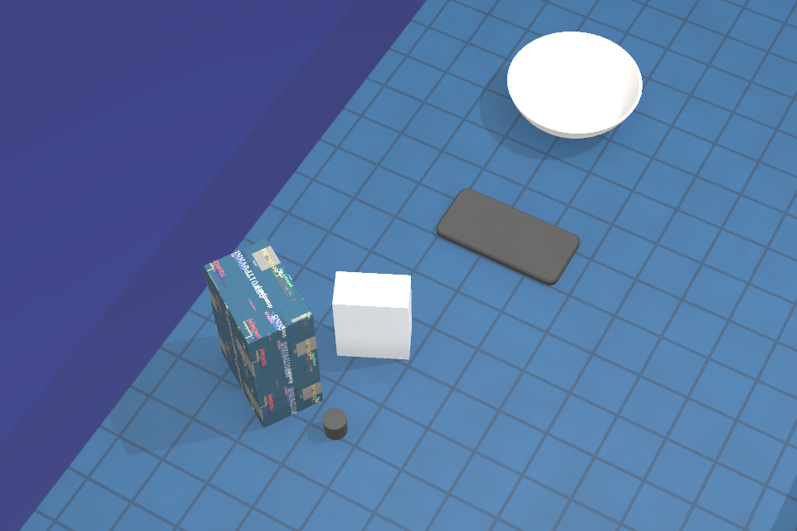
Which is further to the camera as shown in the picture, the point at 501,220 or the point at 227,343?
the point at 501,220

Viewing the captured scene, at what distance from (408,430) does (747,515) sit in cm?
32.9

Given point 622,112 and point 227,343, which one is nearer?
point 227,343

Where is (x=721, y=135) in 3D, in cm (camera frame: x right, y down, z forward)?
(35.5, -14.3, 167.5)

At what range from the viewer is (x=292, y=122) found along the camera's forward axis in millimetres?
2503

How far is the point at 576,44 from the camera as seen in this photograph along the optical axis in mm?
1710

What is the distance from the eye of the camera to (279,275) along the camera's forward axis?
139.0 cm

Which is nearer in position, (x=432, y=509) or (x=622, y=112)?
(x=432, y=509)

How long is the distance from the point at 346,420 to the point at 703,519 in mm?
347

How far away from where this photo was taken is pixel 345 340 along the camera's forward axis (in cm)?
149.7

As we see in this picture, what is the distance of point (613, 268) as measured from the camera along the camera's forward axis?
1.58m

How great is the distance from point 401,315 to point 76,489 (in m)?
0.35

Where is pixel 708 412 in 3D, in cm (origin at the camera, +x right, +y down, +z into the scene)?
(30.1, 14.3, 148.0)

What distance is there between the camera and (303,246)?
1599mm

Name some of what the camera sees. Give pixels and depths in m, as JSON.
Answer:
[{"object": "bowl", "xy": [574, 84], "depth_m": 1.715}]

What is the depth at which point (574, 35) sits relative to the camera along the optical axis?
170.4 cm

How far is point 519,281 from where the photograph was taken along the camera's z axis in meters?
1.57

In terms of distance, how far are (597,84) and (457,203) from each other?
0.23 meters
